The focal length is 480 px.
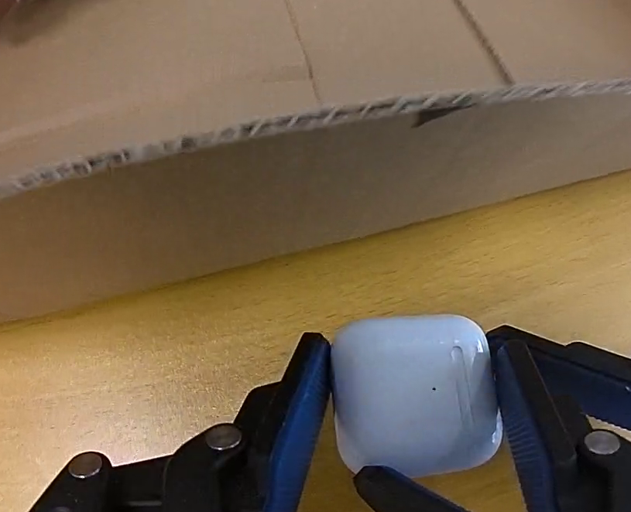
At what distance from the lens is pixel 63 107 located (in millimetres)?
164

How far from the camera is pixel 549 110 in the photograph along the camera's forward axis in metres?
0.09

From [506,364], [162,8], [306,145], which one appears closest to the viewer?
[306,145]

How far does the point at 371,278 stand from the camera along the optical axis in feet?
0.51

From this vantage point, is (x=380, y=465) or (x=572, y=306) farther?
(x=572, y=306)

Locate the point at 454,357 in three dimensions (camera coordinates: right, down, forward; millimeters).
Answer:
(33, 25, 110)

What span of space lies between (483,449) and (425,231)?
0.08 meters

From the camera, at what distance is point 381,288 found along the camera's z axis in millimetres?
153

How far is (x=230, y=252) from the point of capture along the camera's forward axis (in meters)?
0.13

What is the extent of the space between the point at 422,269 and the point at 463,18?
0.13 m

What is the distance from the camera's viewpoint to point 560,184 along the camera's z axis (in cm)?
16.6

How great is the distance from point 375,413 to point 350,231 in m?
0.06

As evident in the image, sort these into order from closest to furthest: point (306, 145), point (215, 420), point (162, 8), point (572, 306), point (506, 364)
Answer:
point (306, 145), point (506, 364), point (215, 420), point (572, 306), point (162, 8)

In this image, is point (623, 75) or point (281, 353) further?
point (623, 75)

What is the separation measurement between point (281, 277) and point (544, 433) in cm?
9.7

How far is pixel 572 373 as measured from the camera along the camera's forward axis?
4.13 inches

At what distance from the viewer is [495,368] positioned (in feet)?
0.36

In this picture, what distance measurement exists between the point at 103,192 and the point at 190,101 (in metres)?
0.11

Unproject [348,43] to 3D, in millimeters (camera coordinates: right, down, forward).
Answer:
(12, -90, 188)

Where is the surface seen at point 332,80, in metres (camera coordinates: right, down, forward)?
(0.005, -0.069, 0.179)

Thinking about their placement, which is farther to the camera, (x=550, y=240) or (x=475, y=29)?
(x=475, y=29)

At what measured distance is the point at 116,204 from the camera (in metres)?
0.08

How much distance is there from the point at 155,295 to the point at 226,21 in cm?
12.0
